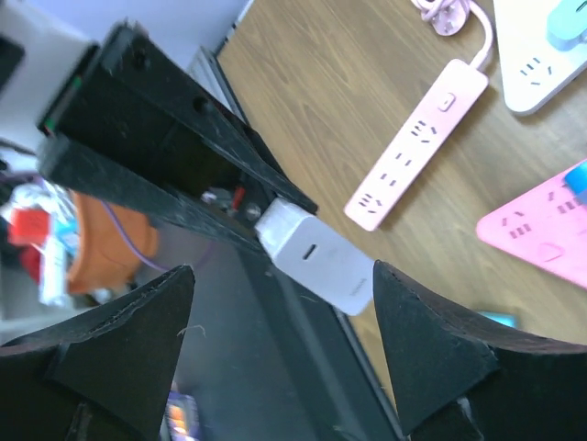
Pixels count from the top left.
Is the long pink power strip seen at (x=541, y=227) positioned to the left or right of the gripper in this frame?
Right.
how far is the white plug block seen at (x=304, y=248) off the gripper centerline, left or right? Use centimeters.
Right 1.0 centimetres.
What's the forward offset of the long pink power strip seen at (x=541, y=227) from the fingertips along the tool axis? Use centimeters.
Around 11.1 centimetres.
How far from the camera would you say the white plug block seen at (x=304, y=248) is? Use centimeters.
Around 16.8 centimetres.
